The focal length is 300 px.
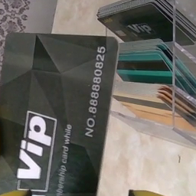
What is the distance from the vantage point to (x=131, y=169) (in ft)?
1.153

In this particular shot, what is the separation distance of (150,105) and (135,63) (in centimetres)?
4.0

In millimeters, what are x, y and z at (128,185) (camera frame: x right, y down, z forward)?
(35, 101, 354)

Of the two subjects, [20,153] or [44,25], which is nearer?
[20,153]

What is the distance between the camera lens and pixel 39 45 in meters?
0.106

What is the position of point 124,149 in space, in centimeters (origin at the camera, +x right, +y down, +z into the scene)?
(3.1, 6.2, 36.8)

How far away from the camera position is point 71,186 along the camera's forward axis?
98 millimetres

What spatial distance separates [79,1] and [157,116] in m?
0.325

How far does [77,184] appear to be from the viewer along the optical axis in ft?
0.319

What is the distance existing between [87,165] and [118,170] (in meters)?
0.288

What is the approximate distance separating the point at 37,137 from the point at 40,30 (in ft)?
2.163

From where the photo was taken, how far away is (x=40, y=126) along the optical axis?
0.105m

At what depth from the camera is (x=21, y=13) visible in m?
0.701

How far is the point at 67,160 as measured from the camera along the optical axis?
9.8cm

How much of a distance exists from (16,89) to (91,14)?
400 millimetres

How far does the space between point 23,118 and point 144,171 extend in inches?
9.70

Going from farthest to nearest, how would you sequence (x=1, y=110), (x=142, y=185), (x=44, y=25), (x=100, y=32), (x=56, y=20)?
(x=44, y=25) > (x=56, y=20) > (x=100, y=32) > (x=142, y=185) > (x=1, y=110)

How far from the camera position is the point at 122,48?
0.280 m

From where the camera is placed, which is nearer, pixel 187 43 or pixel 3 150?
pixel 3 150

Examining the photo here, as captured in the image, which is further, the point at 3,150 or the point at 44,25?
the point at 44,25

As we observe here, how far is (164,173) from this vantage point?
1.004 ft

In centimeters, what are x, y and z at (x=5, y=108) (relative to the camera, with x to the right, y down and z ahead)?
(-3.6, 0.4, 11.6)

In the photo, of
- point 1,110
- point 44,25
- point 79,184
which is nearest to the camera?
point 79,184
